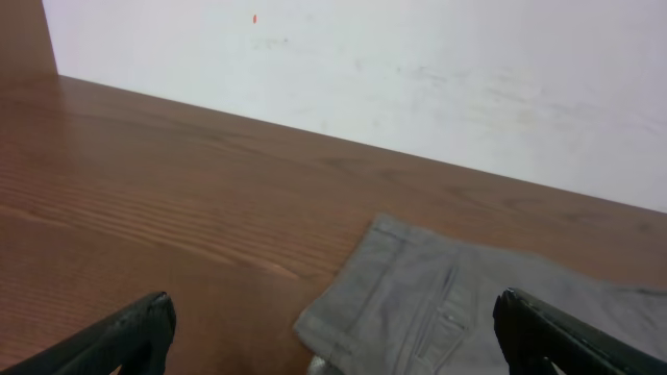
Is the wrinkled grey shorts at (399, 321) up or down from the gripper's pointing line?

Move down.

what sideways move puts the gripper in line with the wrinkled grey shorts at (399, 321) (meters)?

Something like 0.06 m right.

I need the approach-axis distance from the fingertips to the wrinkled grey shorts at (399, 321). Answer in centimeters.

15 cm.

